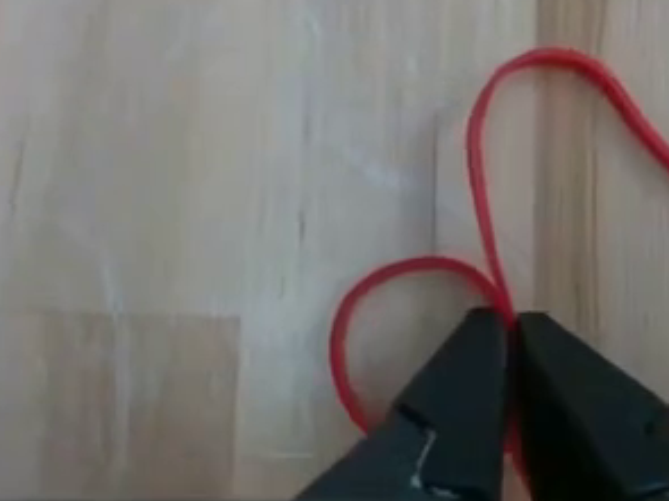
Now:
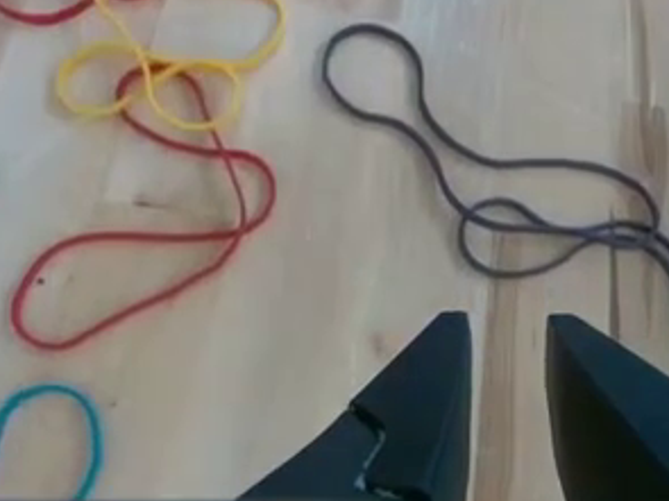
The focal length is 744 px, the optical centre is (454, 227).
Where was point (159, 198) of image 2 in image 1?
out of view
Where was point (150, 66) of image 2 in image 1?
out of view
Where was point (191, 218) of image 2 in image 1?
out of view
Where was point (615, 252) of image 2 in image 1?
out of view
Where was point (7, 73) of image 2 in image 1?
out of view
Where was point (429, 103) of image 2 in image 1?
out of view
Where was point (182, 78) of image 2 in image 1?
out of view
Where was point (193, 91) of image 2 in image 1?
out of view
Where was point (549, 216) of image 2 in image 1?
out of view
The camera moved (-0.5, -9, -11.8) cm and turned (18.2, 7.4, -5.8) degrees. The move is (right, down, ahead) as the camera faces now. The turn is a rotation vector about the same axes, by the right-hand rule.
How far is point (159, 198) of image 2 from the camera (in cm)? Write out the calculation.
Match in image 1: out of view, so can't triangulate
Depth by eye ≈ 24.4 cm
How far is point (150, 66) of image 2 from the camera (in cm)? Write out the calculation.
Match in image 1: out of view, so can't triangulate
Depth by eye ≈ 26.2 cm
